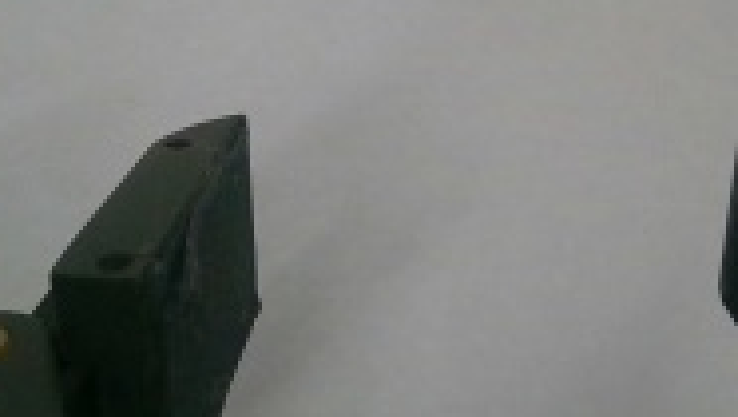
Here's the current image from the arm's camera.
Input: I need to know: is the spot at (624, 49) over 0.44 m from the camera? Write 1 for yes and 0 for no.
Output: 0
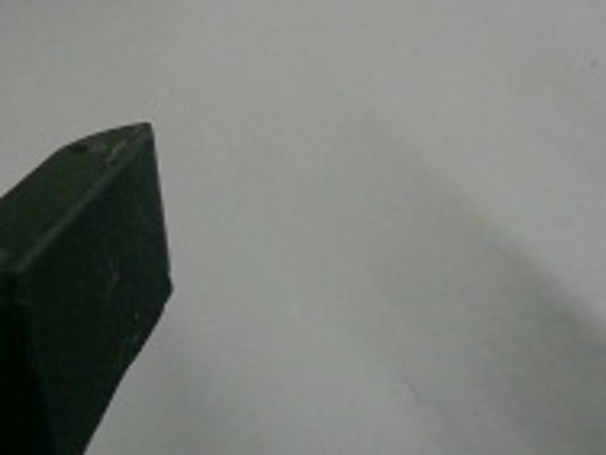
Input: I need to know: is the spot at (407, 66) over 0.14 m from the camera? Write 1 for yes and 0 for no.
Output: 1
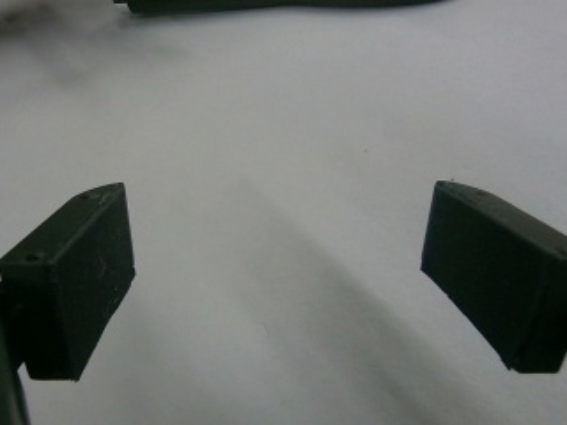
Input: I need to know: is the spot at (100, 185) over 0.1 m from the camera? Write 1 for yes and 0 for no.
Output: 1
